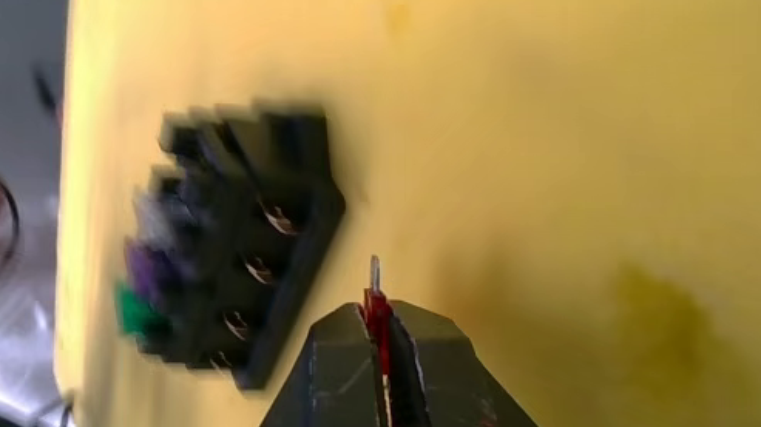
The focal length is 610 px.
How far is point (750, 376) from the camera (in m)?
0.07
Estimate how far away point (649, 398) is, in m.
0.08
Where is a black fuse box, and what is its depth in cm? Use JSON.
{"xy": [250, 202], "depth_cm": 15.0}
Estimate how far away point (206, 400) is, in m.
0.22
